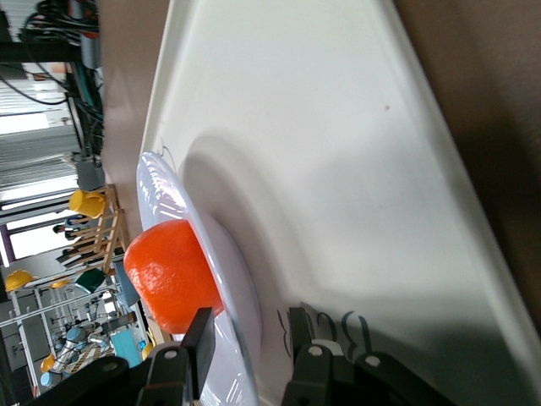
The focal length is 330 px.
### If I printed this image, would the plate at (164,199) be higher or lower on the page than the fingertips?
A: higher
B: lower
A

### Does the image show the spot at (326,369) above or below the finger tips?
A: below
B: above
A

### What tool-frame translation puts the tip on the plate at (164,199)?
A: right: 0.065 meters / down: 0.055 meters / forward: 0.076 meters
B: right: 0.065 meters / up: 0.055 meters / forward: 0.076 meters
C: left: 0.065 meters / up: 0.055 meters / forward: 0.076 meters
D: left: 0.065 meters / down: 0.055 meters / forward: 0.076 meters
C

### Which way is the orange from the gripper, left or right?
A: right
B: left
B

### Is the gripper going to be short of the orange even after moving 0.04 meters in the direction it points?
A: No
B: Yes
A

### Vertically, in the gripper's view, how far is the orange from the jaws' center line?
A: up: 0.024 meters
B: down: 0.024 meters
A

